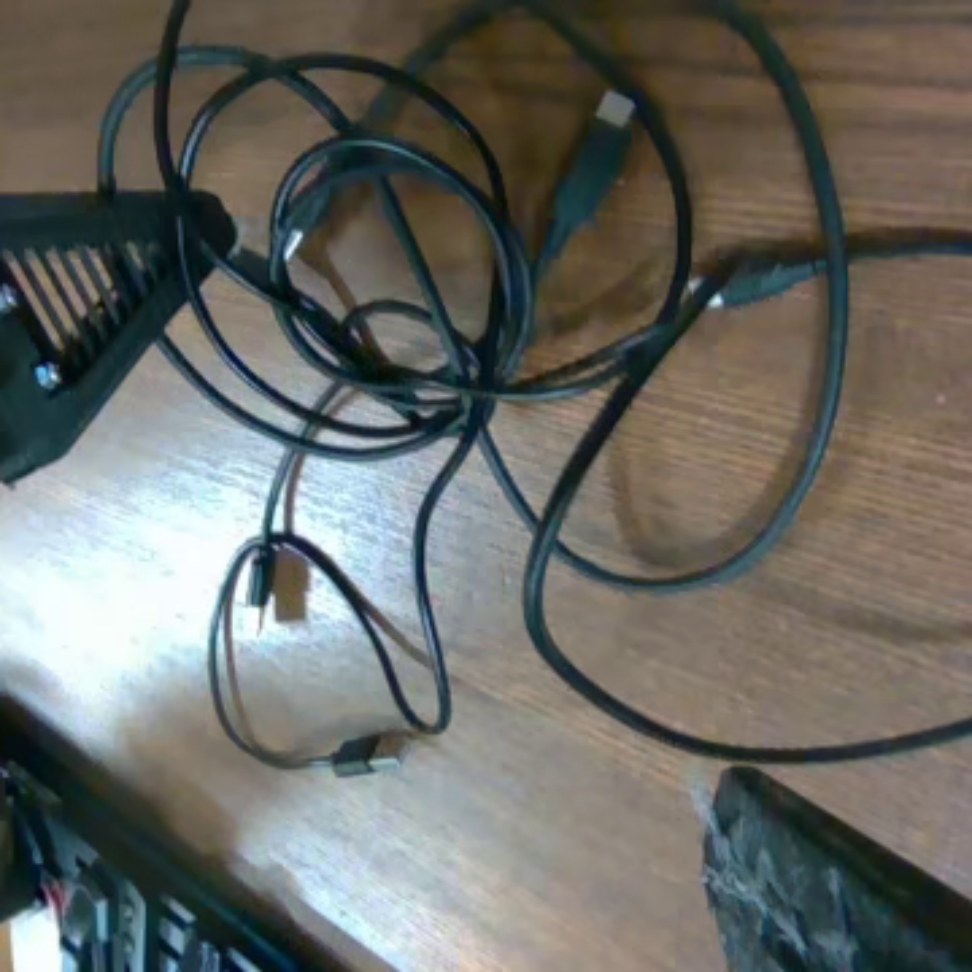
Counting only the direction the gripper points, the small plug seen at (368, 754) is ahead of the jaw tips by 17.6 cm.
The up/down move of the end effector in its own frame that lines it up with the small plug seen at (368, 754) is 15.0 cm down.
